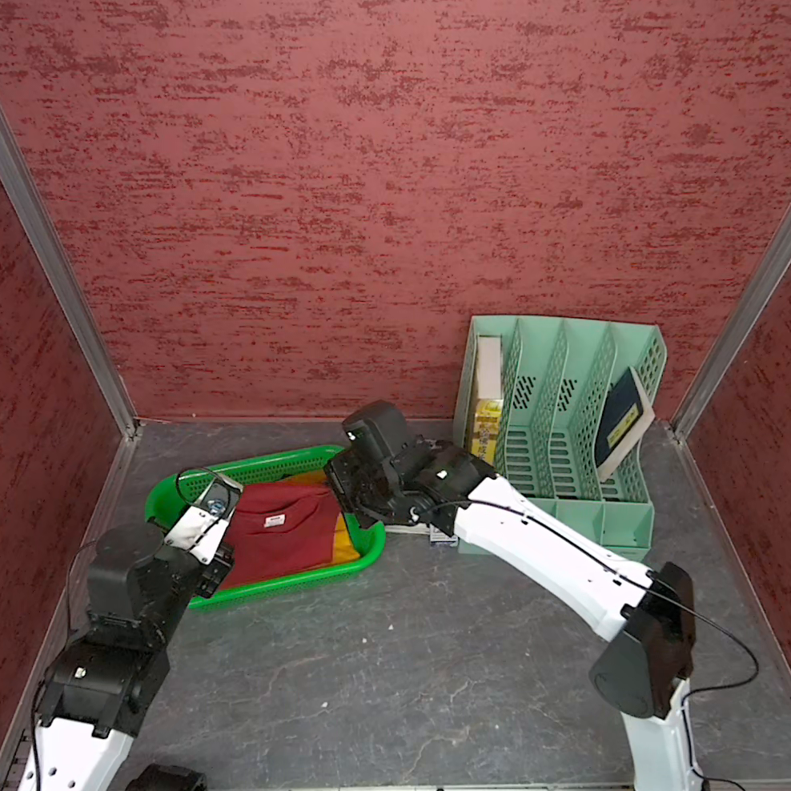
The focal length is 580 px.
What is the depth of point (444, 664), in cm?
90.5
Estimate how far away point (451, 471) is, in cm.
59.0
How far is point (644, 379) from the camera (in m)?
1.043
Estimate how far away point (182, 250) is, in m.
0.967
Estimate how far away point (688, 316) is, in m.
1.075
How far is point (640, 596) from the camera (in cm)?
50.0
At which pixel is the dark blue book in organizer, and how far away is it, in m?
(626, 413), 1.047 m
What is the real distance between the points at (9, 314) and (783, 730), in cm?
130.5
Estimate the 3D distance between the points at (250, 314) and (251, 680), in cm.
63.7
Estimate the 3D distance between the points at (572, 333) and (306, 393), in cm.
53.8
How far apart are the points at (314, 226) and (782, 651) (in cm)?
104.4
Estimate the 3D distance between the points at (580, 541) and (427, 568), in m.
0.496
